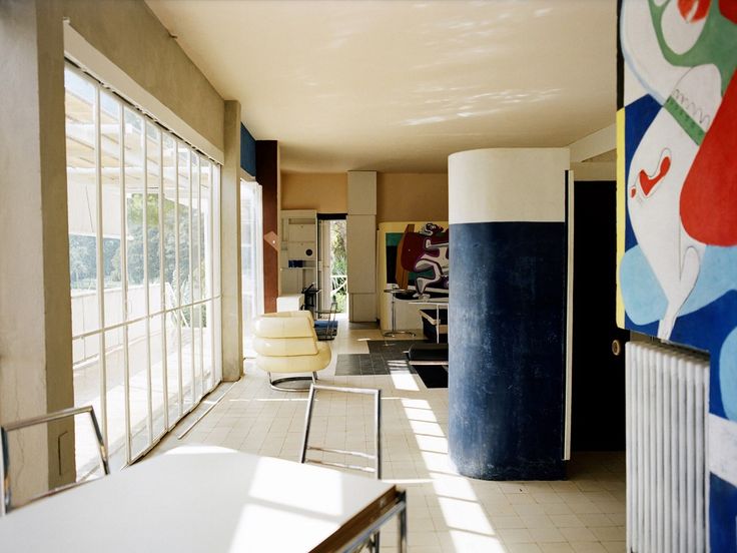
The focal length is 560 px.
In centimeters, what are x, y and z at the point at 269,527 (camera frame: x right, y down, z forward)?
(-28, 71, 158)

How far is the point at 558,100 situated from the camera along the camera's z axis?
25.3 ft

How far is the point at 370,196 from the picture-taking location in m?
13.7

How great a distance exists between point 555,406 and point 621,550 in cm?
110

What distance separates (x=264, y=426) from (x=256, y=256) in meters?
5.26

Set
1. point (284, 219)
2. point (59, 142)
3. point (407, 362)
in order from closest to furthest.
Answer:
point (59, 142)
point (407, 362)
point (284, 219)

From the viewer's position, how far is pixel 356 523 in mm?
1676

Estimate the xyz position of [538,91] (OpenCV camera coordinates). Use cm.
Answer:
(220, -239, 720)

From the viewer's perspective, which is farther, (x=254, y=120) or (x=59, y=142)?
(x=254, y=120)

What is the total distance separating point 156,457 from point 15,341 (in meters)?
1.34

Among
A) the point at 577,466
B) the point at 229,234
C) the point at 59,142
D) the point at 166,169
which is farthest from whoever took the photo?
the point at 229,234

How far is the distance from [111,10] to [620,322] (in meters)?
3.83

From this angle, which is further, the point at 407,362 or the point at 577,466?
the point at 407,362

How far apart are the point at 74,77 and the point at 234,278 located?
4.31m

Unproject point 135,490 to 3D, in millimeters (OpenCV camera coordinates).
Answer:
(-775, 712, 1852)

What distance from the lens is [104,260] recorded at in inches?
155

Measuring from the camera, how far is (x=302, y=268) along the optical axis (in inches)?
540

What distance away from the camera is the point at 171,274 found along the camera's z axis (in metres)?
5.45

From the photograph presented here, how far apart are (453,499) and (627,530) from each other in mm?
1179

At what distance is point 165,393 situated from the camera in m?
5.29

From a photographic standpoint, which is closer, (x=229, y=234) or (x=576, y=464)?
(x=576, y=464)

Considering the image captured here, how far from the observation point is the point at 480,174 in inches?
160

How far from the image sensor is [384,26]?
4.99 metres
